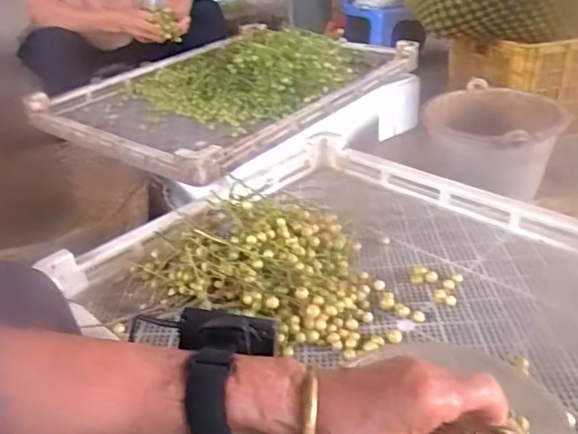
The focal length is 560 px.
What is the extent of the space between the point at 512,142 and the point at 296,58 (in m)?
0.606

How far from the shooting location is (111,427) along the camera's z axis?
33.7 cm

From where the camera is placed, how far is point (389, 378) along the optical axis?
339 millimetres

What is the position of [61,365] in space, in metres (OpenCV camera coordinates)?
(-0.141, 0.092, 0.344)

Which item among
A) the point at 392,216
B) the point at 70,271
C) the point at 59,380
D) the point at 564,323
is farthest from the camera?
the point at 392,216

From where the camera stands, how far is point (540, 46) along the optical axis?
6.393 feet

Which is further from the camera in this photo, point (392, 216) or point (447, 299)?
point (392, 216)

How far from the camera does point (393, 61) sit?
1.664m

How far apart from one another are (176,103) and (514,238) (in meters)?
0.929

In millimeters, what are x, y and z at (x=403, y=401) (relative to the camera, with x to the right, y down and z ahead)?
(67, 107, 327)

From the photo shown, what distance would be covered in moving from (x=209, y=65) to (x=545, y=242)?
1113 mm

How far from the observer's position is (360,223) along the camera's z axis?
994 millimetres

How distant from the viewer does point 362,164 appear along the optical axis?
1.149 meters

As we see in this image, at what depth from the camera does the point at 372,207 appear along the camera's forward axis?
104.5cm

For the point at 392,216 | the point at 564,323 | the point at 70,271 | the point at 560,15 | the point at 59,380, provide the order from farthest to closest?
the point at 560,15 > the point at 392,216 > the point at 70,271 > the point at 564,323 > the point at 59,380

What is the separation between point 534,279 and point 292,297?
0.369 meters

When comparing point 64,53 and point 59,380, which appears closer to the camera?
point 59,380

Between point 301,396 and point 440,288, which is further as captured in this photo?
point 440,288

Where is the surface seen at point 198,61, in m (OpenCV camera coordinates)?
(-0.274, -0.471, 1.683)

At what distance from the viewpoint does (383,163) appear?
3.703 ft

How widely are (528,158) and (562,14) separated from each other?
0.629m

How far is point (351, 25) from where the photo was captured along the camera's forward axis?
260.7cm

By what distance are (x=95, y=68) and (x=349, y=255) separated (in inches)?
51.89
